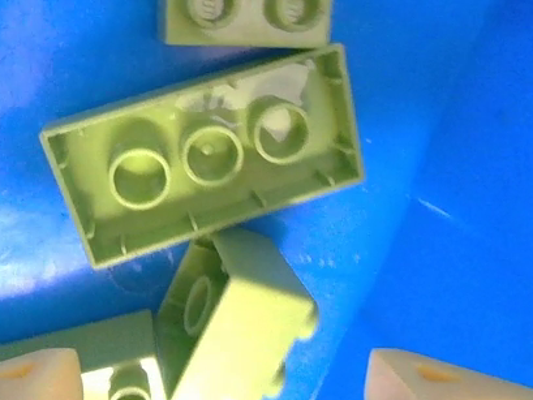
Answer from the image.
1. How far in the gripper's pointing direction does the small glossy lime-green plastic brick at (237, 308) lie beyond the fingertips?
1.1 centimeters
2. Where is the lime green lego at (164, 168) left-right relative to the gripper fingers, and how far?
left: 1.2 centimeters
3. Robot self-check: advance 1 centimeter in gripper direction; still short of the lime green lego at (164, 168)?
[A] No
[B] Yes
[B] Yes
